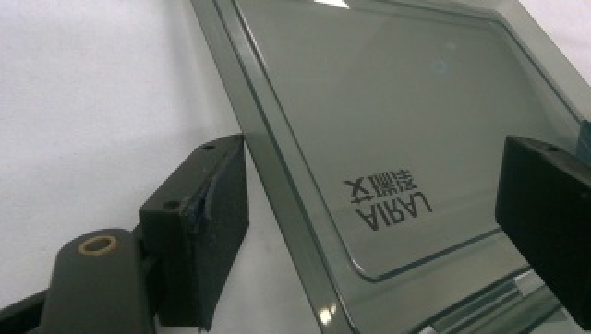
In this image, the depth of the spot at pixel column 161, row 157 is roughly 10.5 cm.
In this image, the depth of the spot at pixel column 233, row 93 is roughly 11.4 cm.
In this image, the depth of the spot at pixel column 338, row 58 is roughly 14.7 cm.
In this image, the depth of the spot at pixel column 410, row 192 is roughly 13.1 cm.
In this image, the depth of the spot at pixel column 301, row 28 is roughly 14.4 cm.
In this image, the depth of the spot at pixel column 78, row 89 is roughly 10.3 cm.
